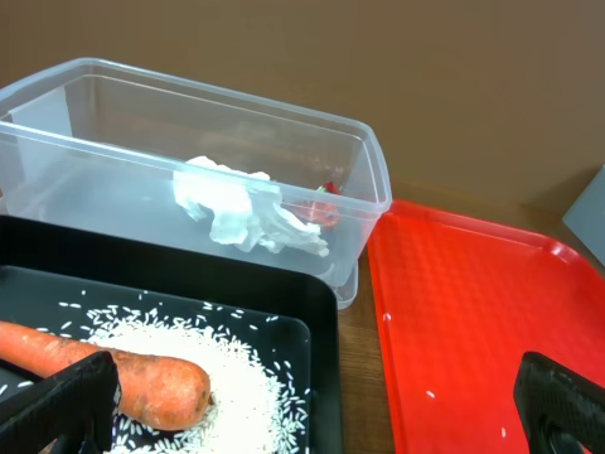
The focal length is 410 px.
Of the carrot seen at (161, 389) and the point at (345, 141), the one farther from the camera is the point at (345, 141).
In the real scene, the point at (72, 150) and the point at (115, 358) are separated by six inches, point to point.
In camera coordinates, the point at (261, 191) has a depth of twelve inches.
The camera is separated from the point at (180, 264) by twelve inches.
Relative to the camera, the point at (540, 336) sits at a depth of fifteen inches.
